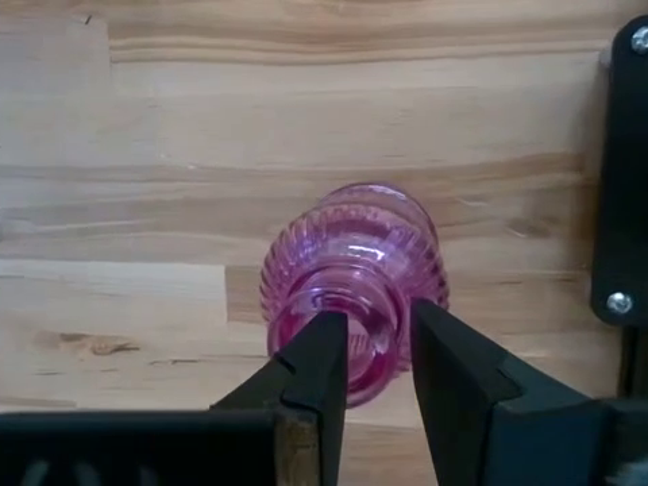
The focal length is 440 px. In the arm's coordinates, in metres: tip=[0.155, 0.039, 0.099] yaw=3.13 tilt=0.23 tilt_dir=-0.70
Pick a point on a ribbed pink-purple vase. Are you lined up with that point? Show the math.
Ribbed pink-purple vase: at (355, 270)
Where the gripper would land: (378, 318)
Error right in the picture: about -0.006 m
Error up in the picture: about 0.010 m
Picture right, in the arm's axes = (cos(yaw), sin(yaw)) = (cos(3.13), sin(3.13)) = (-1.000, 0.012)
Picture up, in the arm's axes = (-sin(yaw), cos(yaw)) = (-0.012, -1.000)
Move = error right * picture right + error up * picture up = -0.006 * (-1.000, 0.012) + 0.010 * (-0.012, -1.000) = (0.006, -0.010) m
New position = tip + move = (0.155, 0.039) + (0.006, -0.010) = (0.161, 0.029) m
Length of the move = sqrt(0.006^2 + (-0.010)^2) = 0.012 m
Lined up (within 0.02 m)? 0.012 < 0.02, so yes
